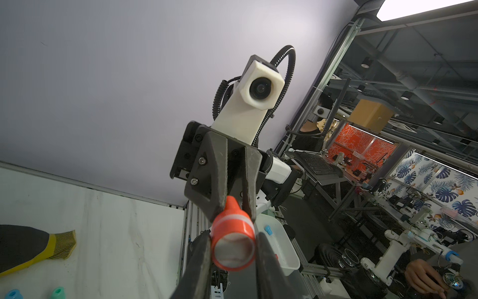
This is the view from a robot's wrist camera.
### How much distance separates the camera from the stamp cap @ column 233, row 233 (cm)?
8.3 centimetres.

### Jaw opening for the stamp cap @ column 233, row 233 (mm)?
23 millimetres.

